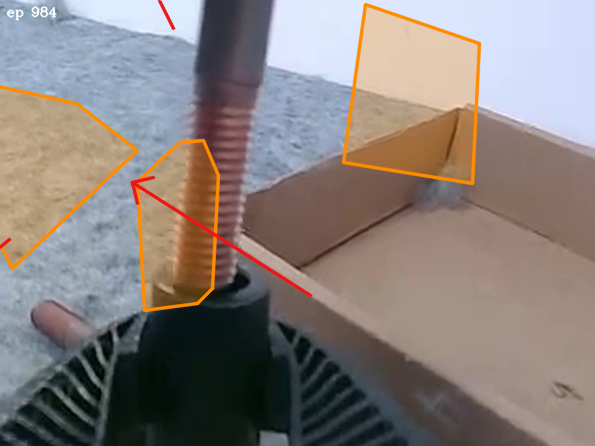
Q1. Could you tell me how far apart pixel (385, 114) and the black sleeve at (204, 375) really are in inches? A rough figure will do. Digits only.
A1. 13

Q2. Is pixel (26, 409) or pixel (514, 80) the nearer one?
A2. pixel (26, 409)

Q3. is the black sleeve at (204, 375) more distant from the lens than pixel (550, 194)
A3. no

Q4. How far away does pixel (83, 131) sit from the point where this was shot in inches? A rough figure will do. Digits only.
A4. 14

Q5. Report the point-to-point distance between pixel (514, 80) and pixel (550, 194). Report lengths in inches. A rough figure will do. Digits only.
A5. 6

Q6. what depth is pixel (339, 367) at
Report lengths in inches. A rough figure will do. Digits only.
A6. 4

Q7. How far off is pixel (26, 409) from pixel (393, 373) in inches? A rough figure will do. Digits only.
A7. 4

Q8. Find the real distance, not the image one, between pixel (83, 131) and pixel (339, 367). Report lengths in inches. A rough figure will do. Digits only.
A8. 11

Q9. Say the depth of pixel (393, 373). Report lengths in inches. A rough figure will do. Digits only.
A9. 7

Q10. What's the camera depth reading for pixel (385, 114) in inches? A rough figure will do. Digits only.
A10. 16

